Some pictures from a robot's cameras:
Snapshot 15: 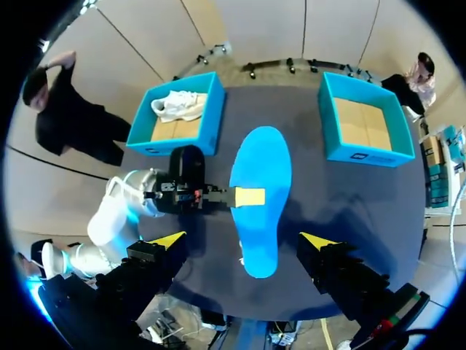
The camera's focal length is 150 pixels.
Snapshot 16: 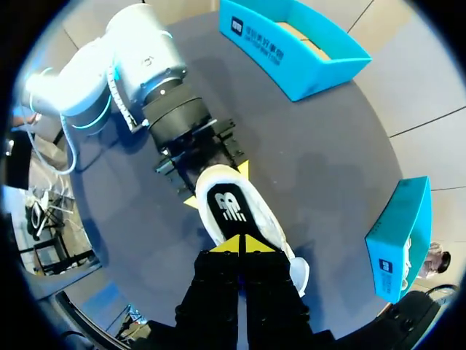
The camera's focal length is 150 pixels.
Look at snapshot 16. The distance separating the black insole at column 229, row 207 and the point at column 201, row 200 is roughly 6.8 cm.
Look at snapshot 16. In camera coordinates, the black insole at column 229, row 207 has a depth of 23.9 cm.
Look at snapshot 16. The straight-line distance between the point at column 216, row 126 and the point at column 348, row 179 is 31.9 cm.
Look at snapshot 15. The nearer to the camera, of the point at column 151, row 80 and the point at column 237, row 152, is the point at column 237, row 152.
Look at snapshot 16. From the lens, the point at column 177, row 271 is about 25.4 cm away.
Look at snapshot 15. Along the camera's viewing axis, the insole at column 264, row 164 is 21.4 cm out.
